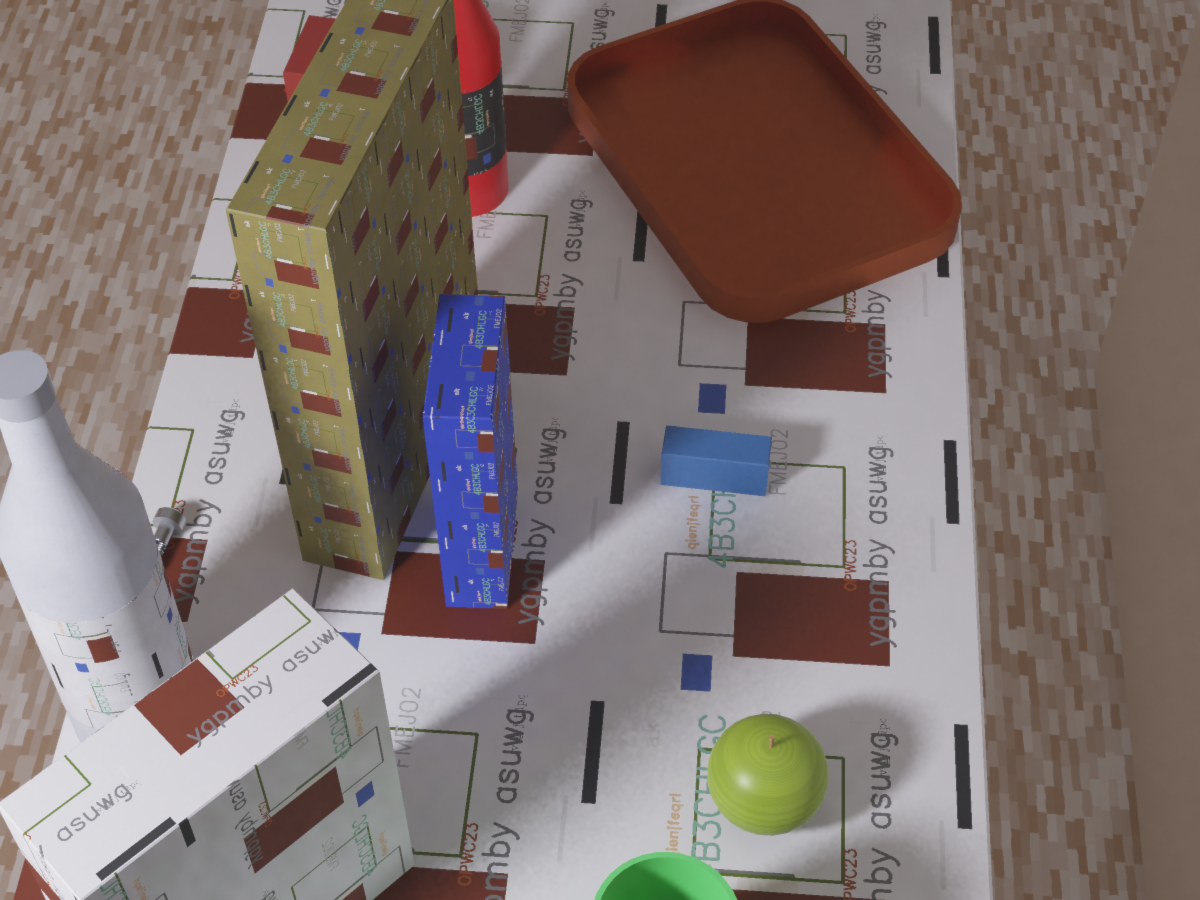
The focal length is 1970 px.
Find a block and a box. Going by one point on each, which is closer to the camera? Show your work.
Block: pixel (715, 460), depth ≈ 121.9 cm
Box: pixel (472, 449), depth ≈ 106.8 cm
Depths: 106.8 < 121.9
Closer to the camera: box
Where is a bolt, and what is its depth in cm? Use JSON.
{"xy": [167, 526], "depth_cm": 121.3}
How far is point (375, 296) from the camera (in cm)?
106.3
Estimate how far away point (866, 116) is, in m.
1.45
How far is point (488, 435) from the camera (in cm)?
105.7
